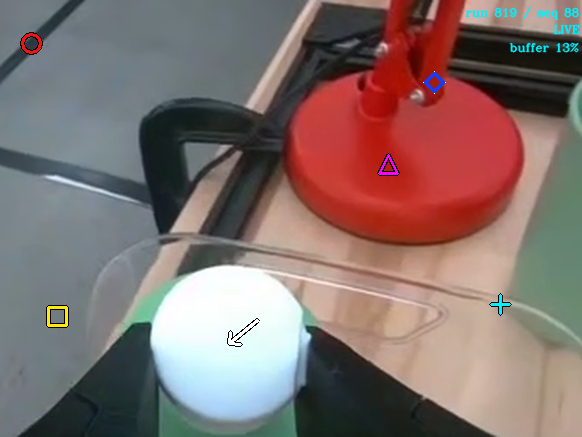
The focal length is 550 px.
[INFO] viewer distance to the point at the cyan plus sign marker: 322 millimeters.
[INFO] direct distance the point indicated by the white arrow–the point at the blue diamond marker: 276 millimeters.
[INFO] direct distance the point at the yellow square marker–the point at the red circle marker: 1310 millimeters.
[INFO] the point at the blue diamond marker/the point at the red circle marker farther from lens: The point at the red circle marker.
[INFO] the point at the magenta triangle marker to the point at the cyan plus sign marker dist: 102 millimeters.
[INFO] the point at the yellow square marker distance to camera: 1244 millimeters.
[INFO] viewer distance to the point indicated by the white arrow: 91 millimeters.
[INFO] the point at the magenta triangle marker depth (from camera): 354 millimeters.
